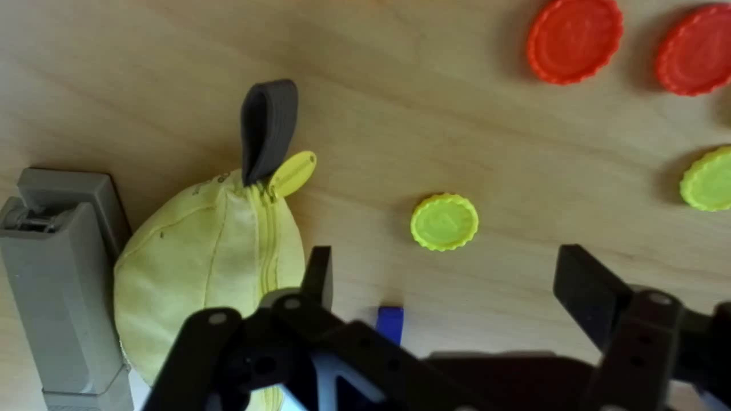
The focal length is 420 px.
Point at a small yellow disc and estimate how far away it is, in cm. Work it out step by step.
Position in the image: (445, 221)
Opposite edges: (410, 222), (478, 222)
Span in pixels = 478 − 410 = 68 px
True span ≈ 3.2 cm
Depth = focal length × true span ÷ span in pixels = 420 × 3.2 ÷ 68 = 19.8 cm
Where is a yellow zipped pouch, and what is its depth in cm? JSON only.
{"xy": [211, 250], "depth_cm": 17.1}
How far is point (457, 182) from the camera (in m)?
0.193
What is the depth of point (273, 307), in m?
0.113
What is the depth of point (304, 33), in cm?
15.5
